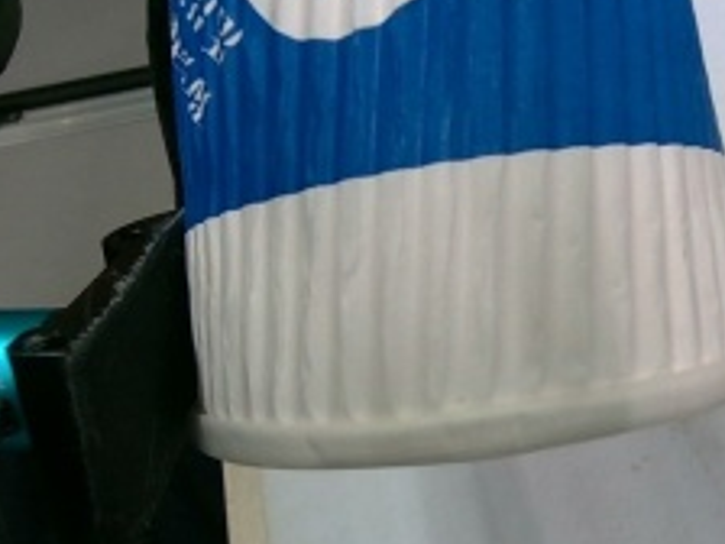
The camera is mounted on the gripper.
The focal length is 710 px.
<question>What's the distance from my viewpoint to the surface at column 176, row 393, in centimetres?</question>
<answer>about 9.1 cm</answer>
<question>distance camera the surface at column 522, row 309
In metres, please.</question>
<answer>about 0.066 m</answer>
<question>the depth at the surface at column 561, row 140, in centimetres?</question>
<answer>about 6.8 cm</answer>
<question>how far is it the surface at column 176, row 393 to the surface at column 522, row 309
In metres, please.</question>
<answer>about 0.048 m</answer>
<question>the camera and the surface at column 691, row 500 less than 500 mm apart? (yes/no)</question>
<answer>yes</answer>
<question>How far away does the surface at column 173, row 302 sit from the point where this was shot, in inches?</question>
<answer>about 3.6 in</answer>
